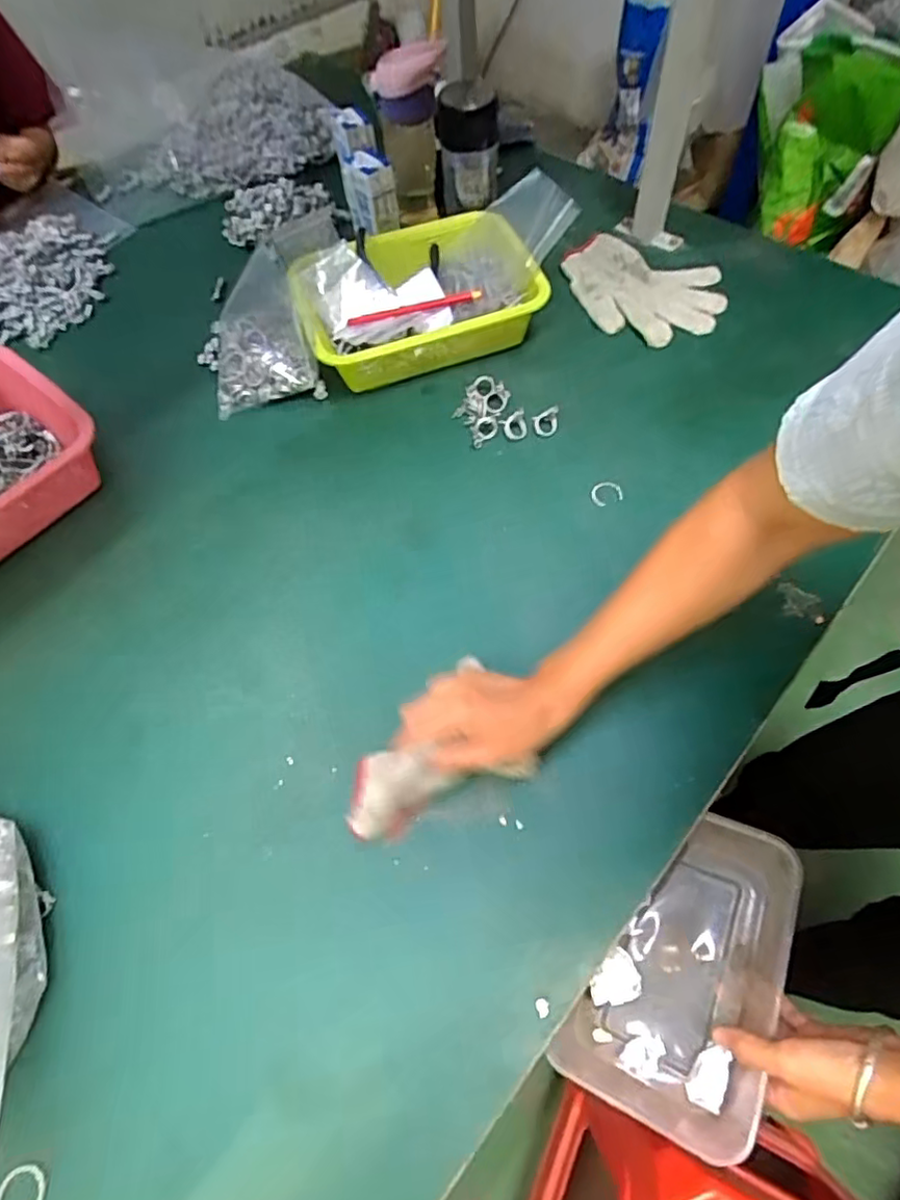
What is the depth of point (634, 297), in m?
0.756
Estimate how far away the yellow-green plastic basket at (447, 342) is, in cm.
72.9
